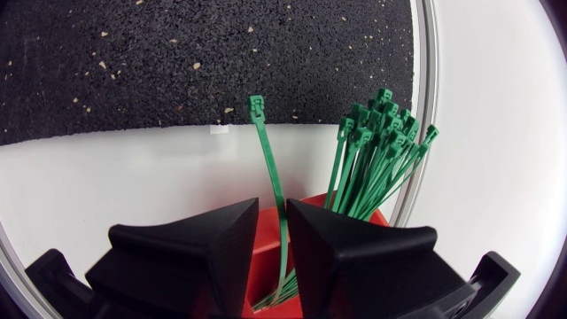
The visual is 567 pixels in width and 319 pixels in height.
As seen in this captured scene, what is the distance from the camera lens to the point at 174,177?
136 millimetres

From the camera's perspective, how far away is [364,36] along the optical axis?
0.606 feet

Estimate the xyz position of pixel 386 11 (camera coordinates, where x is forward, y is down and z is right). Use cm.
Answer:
(19.8, -19.0, 15.4)

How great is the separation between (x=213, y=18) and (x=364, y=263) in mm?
148

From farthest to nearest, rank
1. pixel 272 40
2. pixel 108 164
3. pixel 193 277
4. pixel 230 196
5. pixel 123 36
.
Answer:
pixel 230 196
pixel 272 40
pixel 108 164
pixel 123 36
pixel 193 277

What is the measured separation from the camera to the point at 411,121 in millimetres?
107

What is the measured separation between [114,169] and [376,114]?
176 mm

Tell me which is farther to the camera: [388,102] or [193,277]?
[388,102]

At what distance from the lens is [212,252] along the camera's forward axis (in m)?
0.040

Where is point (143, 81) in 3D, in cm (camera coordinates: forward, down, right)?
(10.0, -4.2, -8.1)

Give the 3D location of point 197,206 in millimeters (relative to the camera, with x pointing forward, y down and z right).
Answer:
(152, 46, -64)

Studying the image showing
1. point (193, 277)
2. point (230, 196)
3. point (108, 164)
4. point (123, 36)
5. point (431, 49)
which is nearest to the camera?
point (193, 277)

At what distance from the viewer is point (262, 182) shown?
178 mm

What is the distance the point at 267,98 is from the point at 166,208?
11.7 cm

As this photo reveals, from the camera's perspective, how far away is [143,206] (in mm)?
127

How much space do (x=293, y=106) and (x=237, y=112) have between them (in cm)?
4.8

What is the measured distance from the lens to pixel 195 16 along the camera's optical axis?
10.3cm

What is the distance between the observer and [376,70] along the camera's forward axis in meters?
0.209

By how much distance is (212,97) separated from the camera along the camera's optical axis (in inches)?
4.98

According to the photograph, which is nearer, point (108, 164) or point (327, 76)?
point (108, 164)

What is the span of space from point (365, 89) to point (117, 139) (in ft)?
0.784

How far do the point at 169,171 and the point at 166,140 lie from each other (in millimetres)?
23

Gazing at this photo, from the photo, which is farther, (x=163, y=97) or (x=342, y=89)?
(x=342, y=89)
